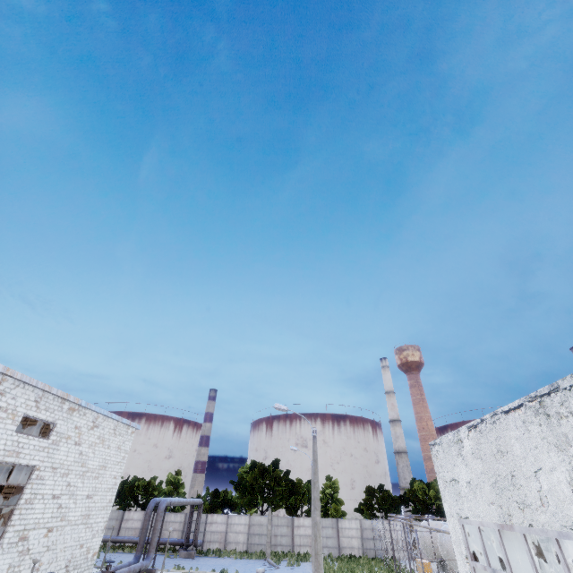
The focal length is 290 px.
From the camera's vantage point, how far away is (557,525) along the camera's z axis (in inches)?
265

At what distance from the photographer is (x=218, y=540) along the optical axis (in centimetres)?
3703

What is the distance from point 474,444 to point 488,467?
2.78ft

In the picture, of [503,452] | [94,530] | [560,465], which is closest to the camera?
[560,465]

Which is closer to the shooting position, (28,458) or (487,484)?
(487,484)

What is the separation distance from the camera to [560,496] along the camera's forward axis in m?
6.64

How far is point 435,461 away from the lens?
13.1 meters

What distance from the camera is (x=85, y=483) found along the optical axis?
22641 millimetres

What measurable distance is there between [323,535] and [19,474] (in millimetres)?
34505

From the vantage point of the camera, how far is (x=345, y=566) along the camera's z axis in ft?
95.0

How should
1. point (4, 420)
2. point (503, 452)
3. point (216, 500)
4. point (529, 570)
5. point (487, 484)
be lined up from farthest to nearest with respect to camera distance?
1. point (216, 500)
2. point (4, 420)
3. point (529, 570)
4. point (487, 484)
5. point (503, 452)

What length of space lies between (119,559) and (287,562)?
1805 centimetres

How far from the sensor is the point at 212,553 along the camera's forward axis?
1367 inches

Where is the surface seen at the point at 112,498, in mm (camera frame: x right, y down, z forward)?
(-15613, 18985, 25688)

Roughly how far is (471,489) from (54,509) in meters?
25.9

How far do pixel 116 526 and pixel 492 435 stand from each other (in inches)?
1961

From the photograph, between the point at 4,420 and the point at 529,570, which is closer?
the point at 529,570

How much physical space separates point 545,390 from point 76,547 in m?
31.7

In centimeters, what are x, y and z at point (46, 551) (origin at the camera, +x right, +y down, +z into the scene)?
(-1607, 1769, 1916)

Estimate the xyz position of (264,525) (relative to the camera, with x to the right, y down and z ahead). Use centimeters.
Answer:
(-287, 3126, 3753)

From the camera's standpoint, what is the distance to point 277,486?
132 feet

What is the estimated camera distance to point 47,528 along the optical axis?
19328mm

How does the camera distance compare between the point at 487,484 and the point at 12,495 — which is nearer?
the point at 487,484
